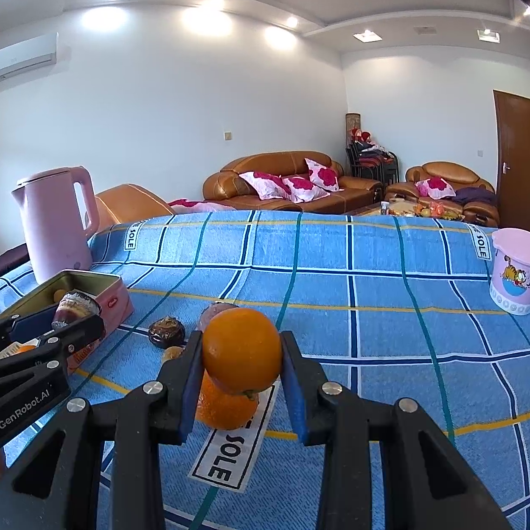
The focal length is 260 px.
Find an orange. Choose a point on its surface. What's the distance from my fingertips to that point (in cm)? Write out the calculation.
Where the fingertips would meet: at (241, 342), depth: about 12.9 cm
Orange: at (242, 343), depth: about 10.2 cm
Forward = object depth - fingertip depth = 10.2 - 12.9 = -2.7 cm
Right of the fingertips: about 0.0 cm
Down from the fingertips: about -0.7 cm
Distance = sqrt(forward^2 + right^2 + down^2) = sqrt((-2.7)^2 + 0.0^2 + (-0.7)^2) = 2.8 cm
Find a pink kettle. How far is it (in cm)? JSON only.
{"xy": [56, 236], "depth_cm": 39.3}
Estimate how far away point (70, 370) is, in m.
0.21
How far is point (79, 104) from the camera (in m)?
1.57
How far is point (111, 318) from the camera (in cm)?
27.1
